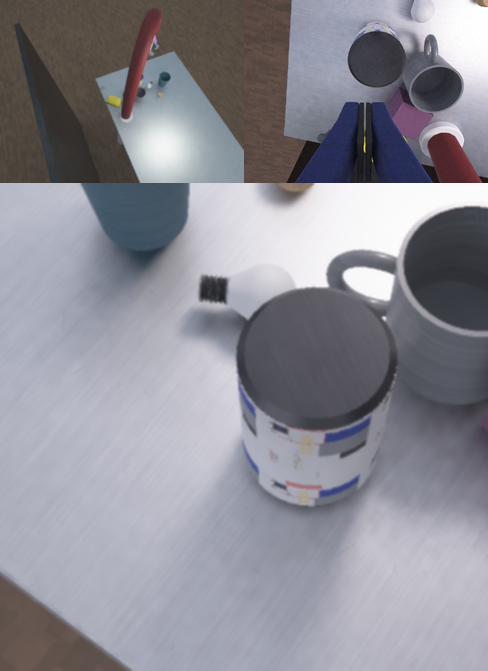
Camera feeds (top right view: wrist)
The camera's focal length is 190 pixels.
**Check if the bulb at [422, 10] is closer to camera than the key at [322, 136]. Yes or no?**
yes

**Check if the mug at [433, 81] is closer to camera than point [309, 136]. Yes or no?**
yes

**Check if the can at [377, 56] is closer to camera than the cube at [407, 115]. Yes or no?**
yes

